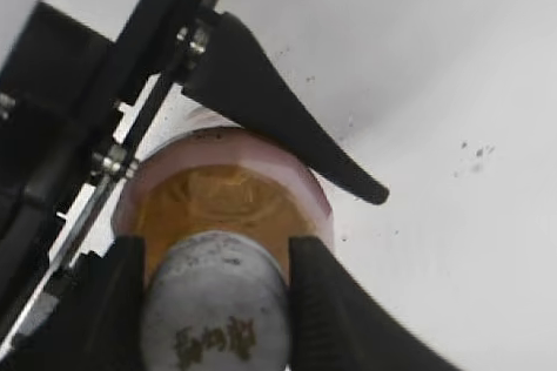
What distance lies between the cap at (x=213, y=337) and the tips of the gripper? 21 mm
